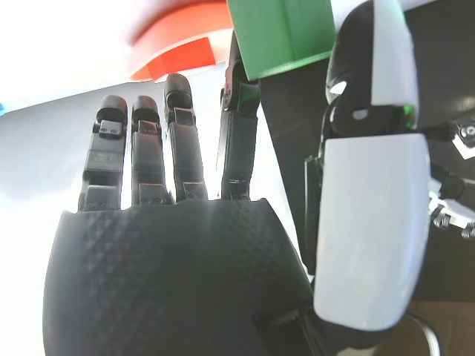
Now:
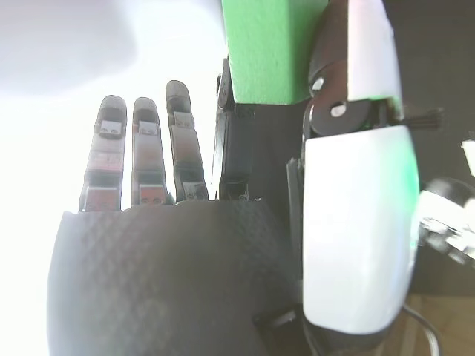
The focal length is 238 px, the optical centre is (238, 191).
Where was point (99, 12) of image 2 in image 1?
[163, 91]
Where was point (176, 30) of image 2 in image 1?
[215, 90]
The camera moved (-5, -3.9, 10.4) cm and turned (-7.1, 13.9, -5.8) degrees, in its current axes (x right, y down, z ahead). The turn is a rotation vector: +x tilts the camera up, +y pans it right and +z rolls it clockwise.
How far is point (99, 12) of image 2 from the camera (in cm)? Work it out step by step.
In image 1: (163, 91)
Lens distortion: too large to triangulate
Estimated depth: about 32.0 cm
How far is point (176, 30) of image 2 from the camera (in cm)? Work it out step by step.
In image 1: (215, 90)
Lens distortion: too large to triangulate
Estimated depth: about 41.7 cm
